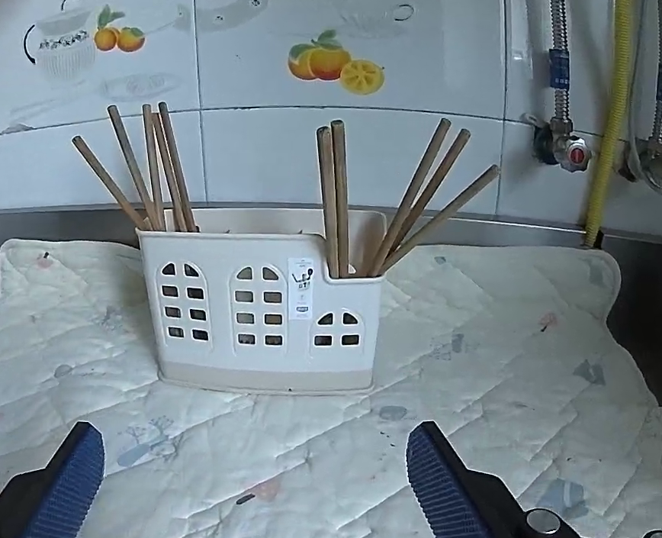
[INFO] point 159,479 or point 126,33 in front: point 159,479
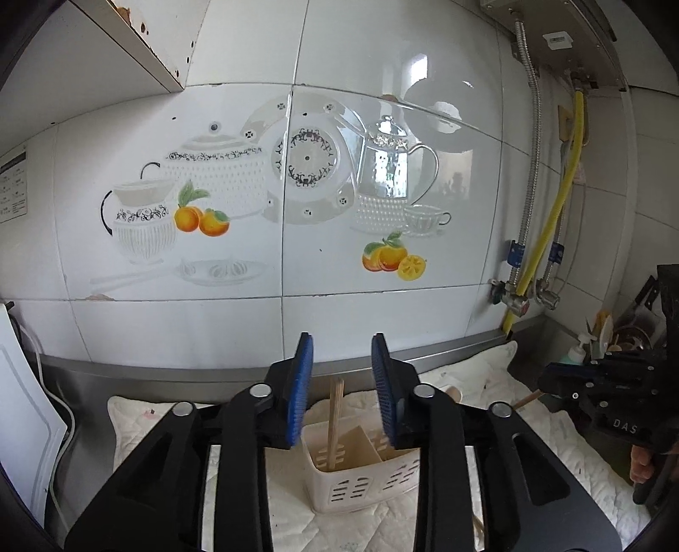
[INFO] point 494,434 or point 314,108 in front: point 494,434
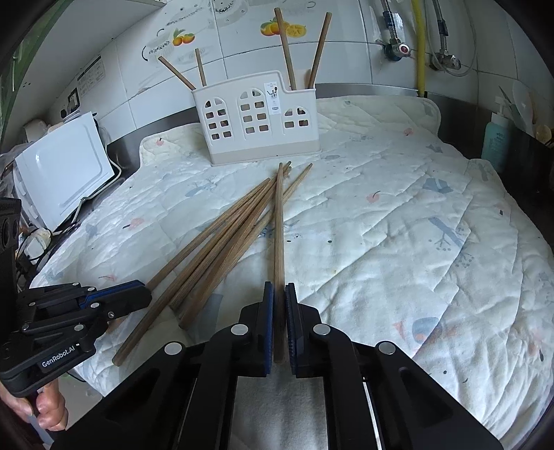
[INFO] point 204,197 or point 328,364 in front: point 328,364
